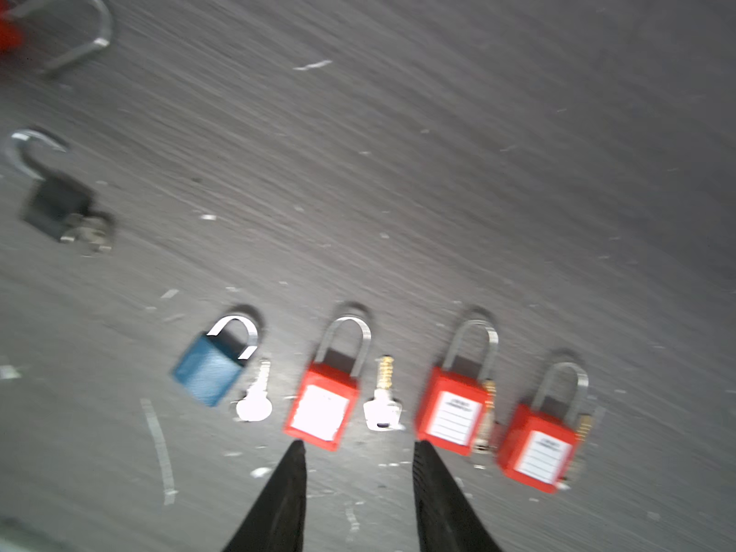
For someone being photographed and looking back at this camera, is the blue padlock at 209,369 on their left or right? Right.
Rotate the picture 270 degrees clockwise. Does the blue padlock at 209,369 end up above or below the key at 380,409? Below.
